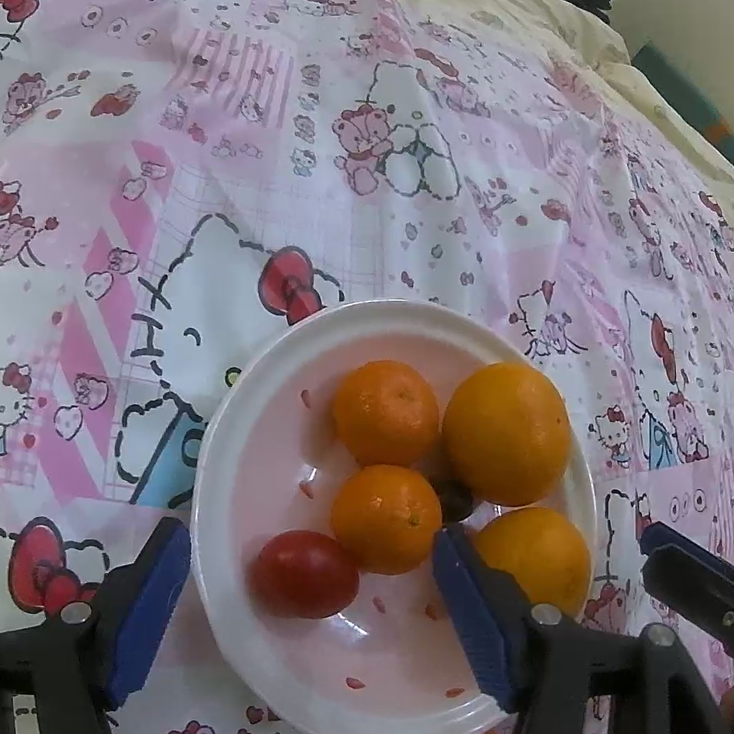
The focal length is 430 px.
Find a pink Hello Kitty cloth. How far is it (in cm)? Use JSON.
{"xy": [141, 172], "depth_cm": 17.1}
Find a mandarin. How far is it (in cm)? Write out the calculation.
Location: (386, 515)
Opposite edges: (350, 552), (427, 482)
Size in the image = √((427 − 350)² + (552 − 482)²) = 104 px
True size ≈ 3.9 cm
Distance = focal length × true size ÷ size in the image = 430 × 3.9 ÷ 104 = 16.1 cm
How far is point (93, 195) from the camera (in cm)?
16.1
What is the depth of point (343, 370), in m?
0.182
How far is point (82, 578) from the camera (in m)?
0.126
